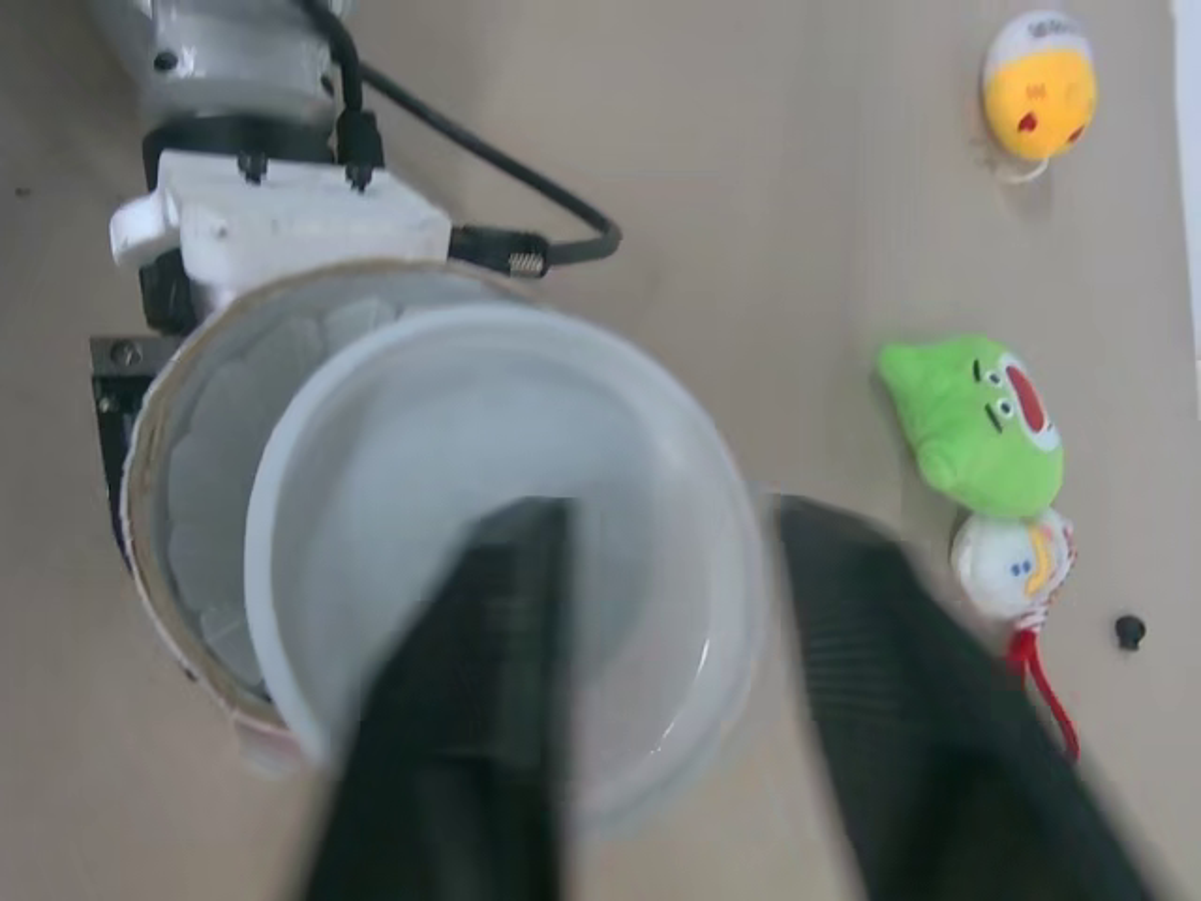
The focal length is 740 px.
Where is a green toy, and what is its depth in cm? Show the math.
Position in the image: (978, 427)
Edges: (942, 343), (1018, 517)
Apparent span = sqrt((1018 - 942)^2 + (517 - 343)^2) = 190 px
Physical span: about 9.2 cm
Depth = focal length * physical span / apparent span = 740 * 9.2 / 190 = 35.8 cm
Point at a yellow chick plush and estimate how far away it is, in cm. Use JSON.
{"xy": [1040, 76], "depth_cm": 44.0}
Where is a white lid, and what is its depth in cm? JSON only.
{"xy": [464, 412], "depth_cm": 9.8}
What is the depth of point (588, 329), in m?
0.10
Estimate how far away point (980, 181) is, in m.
0.46
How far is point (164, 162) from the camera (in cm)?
14.8
